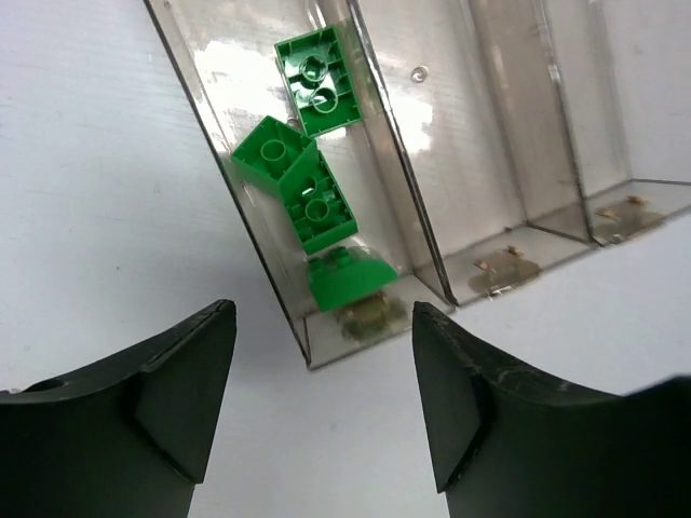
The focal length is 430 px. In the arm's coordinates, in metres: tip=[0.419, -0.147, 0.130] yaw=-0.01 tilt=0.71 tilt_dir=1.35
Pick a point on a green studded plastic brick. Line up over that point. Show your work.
Green studded plastic brick: pixel (310, 58)
Spot straight below the gripper: (297, 255)
Error right in the image ≈ 0.005 m
Error up in the image ≈ 0.105 m
Image right, in the arm's axes = (cos(yaw), sin(yaw)) = (cos(-0.01), sin(-0.01)) = (1.000, -0.010)
Image up, in the arm's axes = (-sin(yaw), cos(yaw)) = (0.010, 1.000)
Move = error right × image right + error up × image up = 0.005 × (1.000, -0.010) + 0.105 × (0.010, 1.000) = (0.006, 0.105) m
Target = tip + move = (0.419, -0.147) + (0.006, 0.105) = (0.425, -0.042) m
Length of the move = √(0.006² + 0.105²) = 0.105 m
Lined up already (within 0.02 m)? 0.105 ≥ 0.02, so no
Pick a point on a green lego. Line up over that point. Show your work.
Green lego: pixel (349, 274)
Spot straight below the gripper: (297, 255)
Error right in the image ≈ 0.025 m
Error up in the image ≈ -0.005 m
Image right, in the arm's axes = (cos(yaw), sin(yaw)) = (cos(-0.01), sin(-0.01)) = (1.000, -0.010)
Image up, in the arm's axes = (-sin(yaw), cos(yaw)) = (0.010, 1.000)
Move = error right × image right + error up × image up = 0.025 × (1.000, -0.010) + (-0.005) × (0.010, 1.000) = (0.025, -0.005) m
Target = tip + move = (0.419, -0.147) + (0.025, -0.005) = (0.444, -0.152) m
Length of the move = √(0.025² + (-0.005)²) = 0.025 m
Lined up already (within 0.02 m)? 0.025 ≥ 0.02, so no
